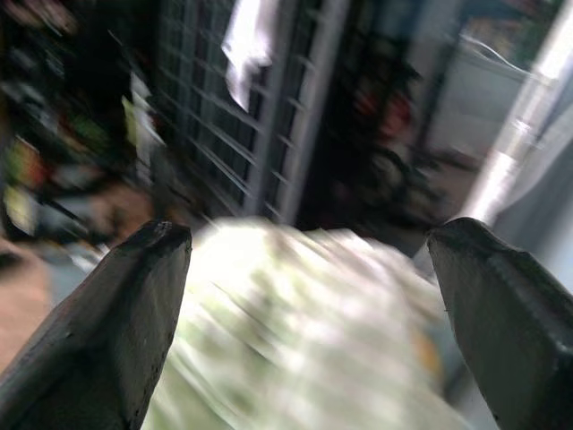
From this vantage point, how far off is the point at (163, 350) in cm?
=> 8.6
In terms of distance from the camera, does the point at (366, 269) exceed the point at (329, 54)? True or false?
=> False
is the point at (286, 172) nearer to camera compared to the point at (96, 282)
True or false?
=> False
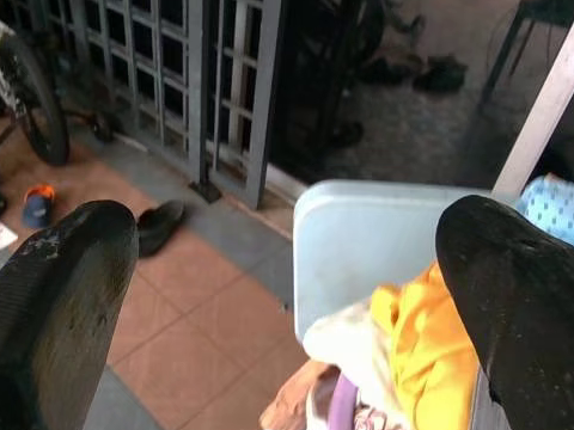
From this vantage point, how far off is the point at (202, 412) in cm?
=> 89.7
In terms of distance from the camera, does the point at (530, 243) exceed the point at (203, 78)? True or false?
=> False
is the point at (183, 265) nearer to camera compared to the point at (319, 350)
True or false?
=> False
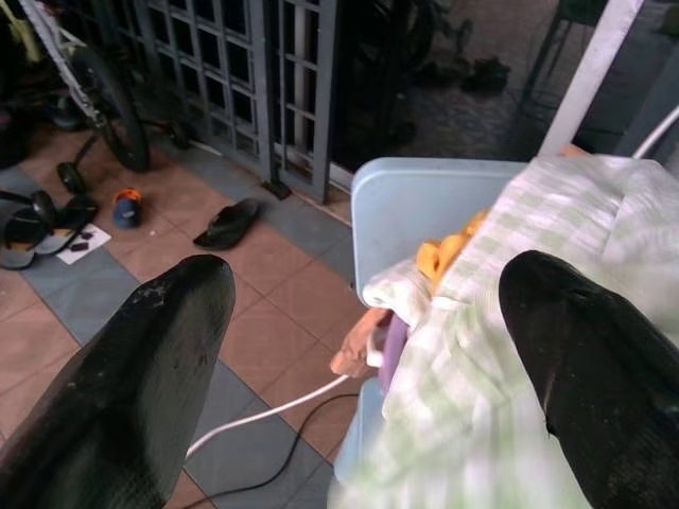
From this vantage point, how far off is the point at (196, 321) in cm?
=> 8.0
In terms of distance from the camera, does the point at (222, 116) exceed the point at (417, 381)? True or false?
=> True
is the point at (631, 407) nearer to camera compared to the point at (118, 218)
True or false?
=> True
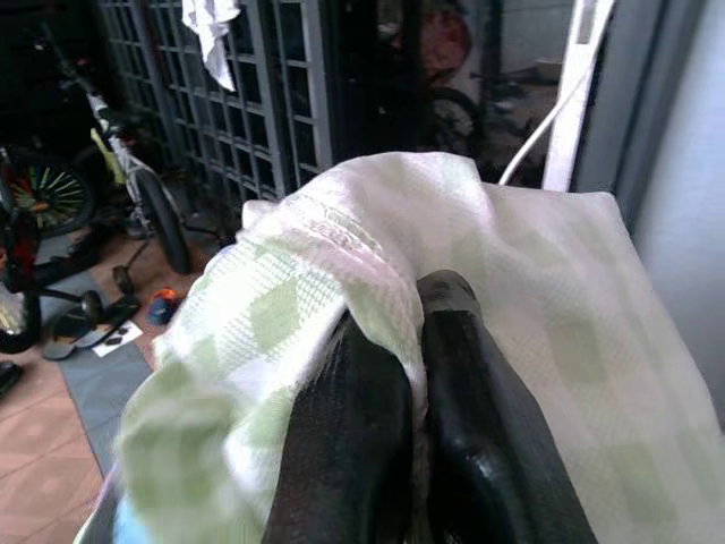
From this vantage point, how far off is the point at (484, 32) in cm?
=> 90.1
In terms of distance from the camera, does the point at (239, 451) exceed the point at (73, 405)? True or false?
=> False
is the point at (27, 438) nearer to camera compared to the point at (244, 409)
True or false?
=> False
